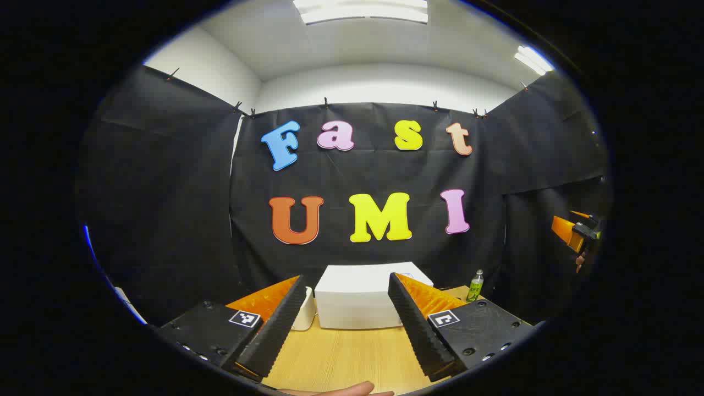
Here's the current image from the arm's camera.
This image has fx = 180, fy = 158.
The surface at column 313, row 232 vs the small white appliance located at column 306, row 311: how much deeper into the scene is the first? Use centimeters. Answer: My estimate is 41.0 cm.
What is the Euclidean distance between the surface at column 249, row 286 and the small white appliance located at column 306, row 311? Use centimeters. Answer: Just about 60.2 cm.
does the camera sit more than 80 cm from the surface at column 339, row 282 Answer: No
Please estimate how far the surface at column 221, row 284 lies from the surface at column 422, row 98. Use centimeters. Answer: Looks like 234.6 cm.
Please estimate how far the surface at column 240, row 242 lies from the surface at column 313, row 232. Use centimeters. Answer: Best guess: 45.8 cm.
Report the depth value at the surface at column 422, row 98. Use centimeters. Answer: Roughly 139.0 cm from the viewpoint.
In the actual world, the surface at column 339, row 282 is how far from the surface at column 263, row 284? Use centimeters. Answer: Straight line: 61.4 cm.
